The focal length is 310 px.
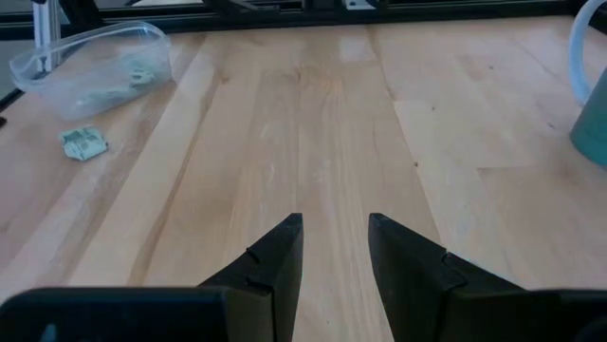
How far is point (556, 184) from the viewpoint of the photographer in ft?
0.738

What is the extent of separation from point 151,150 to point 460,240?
0.849ft

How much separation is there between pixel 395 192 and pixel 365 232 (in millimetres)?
43

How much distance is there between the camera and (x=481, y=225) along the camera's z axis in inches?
8.03

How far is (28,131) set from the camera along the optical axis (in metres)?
0.301

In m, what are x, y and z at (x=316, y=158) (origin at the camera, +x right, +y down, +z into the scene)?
(0.009, -0.012, 0.257)

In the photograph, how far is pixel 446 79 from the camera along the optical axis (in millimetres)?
336

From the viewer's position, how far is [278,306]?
6.1 centimetres

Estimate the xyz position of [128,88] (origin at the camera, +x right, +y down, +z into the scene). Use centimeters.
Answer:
(-19.4, -9.2, 33.3)

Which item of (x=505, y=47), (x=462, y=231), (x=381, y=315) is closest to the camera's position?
(x=381, y=315)

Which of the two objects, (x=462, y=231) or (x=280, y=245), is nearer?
(x=280, y=245)

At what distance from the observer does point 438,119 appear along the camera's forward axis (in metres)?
0.287

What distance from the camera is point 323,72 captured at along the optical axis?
0.359m

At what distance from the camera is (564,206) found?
0.693 feet

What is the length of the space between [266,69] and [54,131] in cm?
23.0

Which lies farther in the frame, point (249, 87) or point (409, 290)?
point (249, 87)

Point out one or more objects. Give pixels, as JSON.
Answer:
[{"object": "bin", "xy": [96, 66]}]

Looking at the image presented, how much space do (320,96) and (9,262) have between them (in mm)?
281
